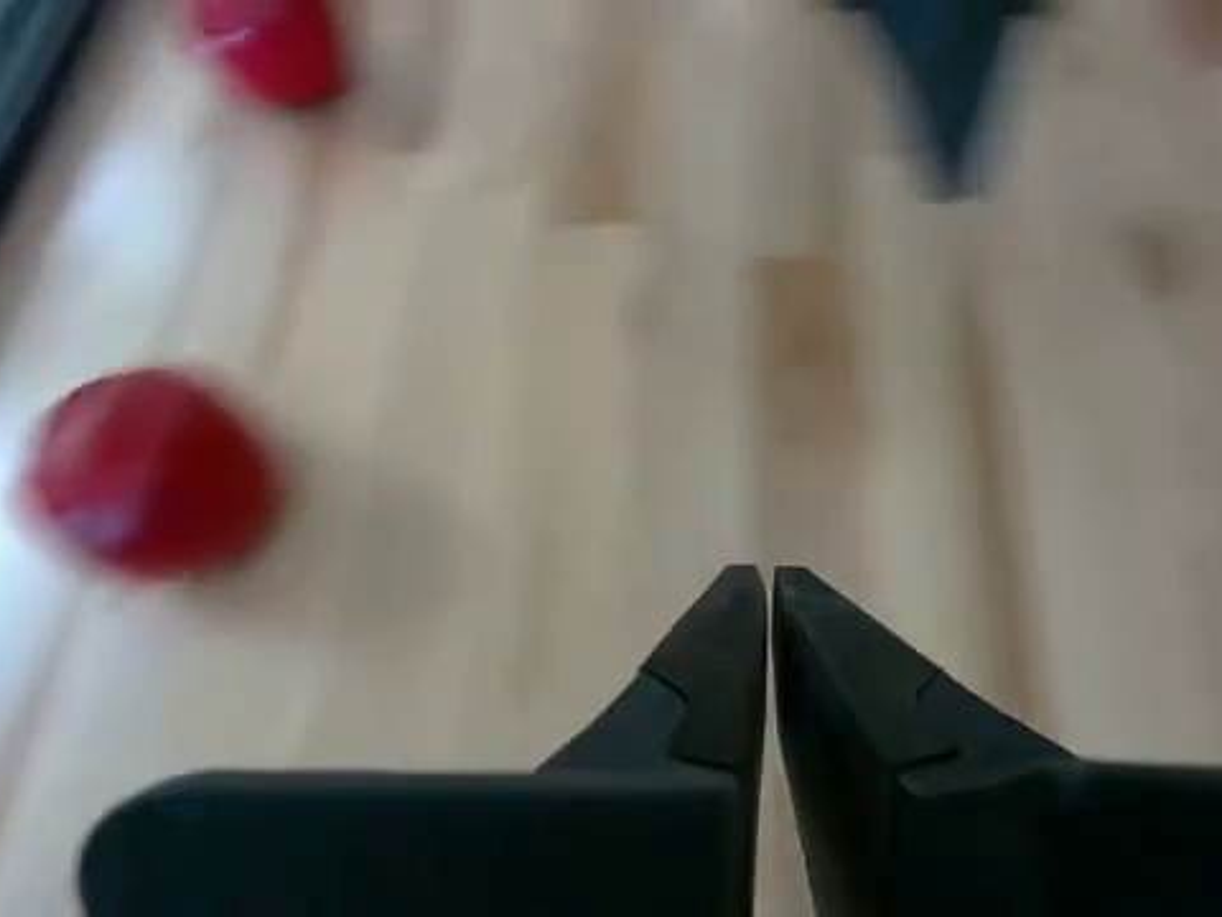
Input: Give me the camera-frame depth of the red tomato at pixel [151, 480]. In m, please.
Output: 0.234 m
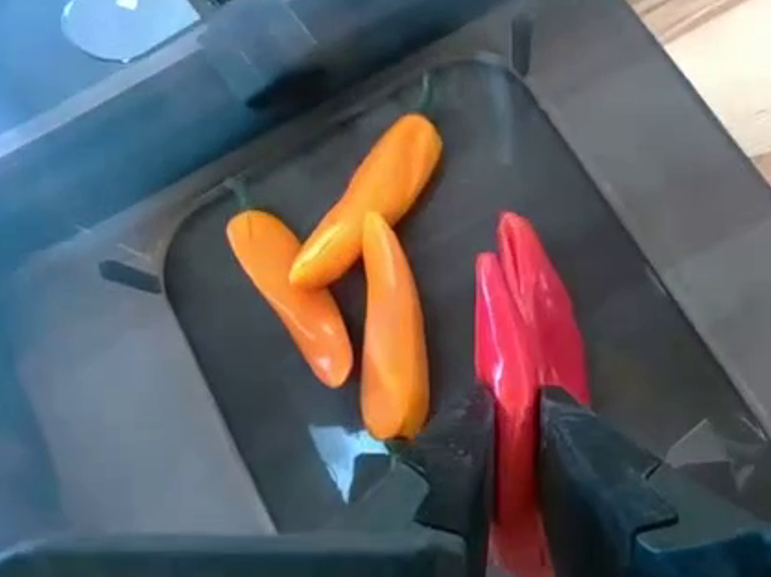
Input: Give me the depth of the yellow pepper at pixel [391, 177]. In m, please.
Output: 0.156 m
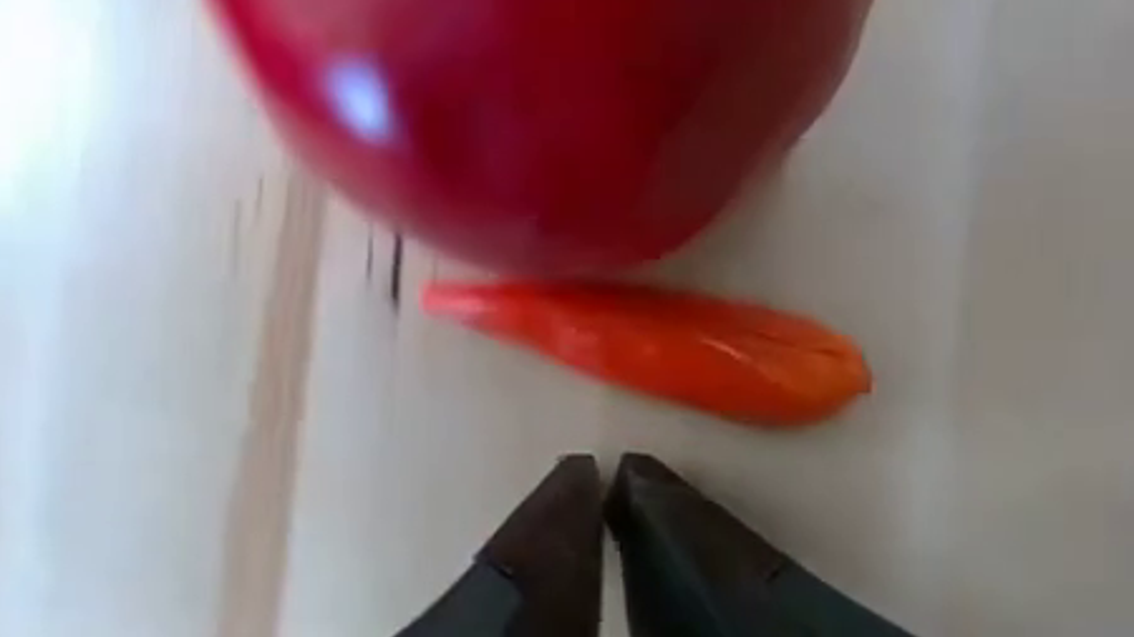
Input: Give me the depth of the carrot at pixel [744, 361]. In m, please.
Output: 0.096 m
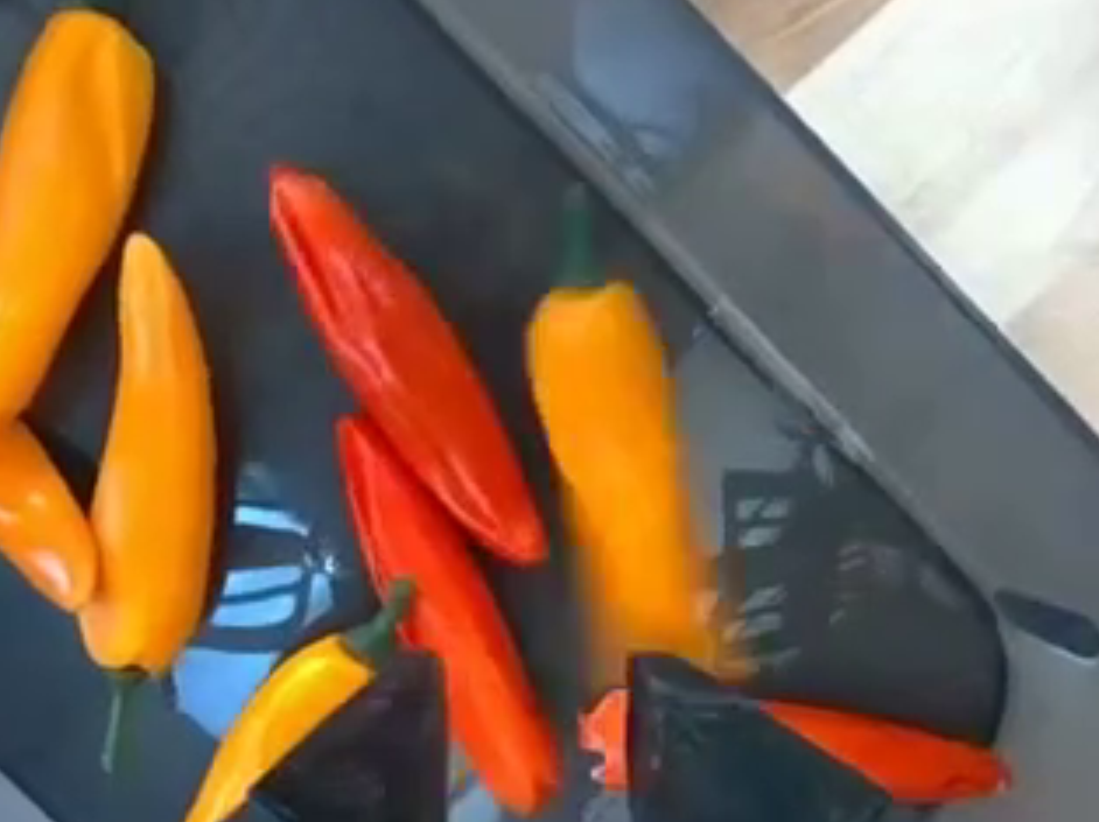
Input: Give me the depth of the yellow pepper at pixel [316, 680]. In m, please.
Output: 0.151 m
